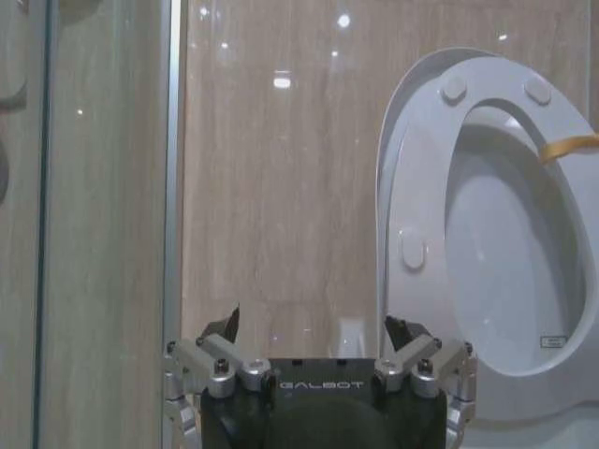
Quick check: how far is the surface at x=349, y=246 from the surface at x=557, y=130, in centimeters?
44.0 cm

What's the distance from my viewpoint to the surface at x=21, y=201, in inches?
Estimated at 28.3 in.

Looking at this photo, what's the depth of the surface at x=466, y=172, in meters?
The surface at x=466, y=172 sits about 0.512 m away.

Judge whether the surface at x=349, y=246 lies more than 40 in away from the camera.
No.

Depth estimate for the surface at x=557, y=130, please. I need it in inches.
The depth is 17.9 in.

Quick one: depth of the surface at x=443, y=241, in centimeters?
The surface at x=443, y=241 sits about 42.0 cm away.

